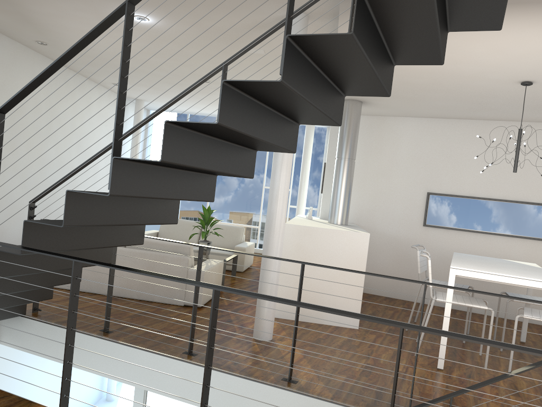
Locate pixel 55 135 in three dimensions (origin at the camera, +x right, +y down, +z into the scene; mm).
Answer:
(-2725, -1008, 5928)

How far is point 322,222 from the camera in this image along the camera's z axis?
5094 mm

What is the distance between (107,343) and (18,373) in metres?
3.30

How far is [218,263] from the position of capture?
4.68m

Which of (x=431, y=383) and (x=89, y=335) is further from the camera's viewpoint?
(x=89, y=335)

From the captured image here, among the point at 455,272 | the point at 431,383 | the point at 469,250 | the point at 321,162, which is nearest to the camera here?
the point at 431,383

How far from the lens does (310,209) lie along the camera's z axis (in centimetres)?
559

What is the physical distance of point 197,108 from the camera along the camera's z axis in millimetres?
7972

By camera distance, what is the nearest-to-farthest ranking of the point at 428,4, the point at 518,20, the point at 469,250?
the point at 428,4 → the point at 518,20 → the point at 469,250

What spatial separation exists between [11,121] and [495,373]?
521 centimetres

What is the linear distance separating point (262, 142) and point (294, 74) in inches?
20.0

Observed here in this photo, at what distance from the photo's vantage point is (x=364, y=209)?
5863 millimetres

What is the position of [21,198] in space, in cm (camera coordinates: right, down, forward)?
(-288, -19, 541)

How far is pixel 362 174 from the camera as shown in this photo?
587 centimetres

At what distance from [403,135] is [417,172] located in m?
0.48

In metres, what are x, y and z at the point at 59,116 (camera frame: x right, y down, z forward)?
(-2.69, -1.26, 5.96)

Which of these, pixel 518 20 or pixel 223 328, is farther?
pixel 223 328

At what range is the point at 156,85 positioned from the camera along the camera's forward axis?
6444mm

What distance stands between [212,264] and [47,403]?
3.70m

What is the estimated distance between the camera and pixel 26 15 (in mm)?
4115

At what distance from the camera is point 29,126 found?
5.40 meters

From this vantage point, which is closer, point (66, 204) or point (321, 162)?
point (66, 204)

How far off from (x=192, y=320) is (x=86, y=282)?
1763mm
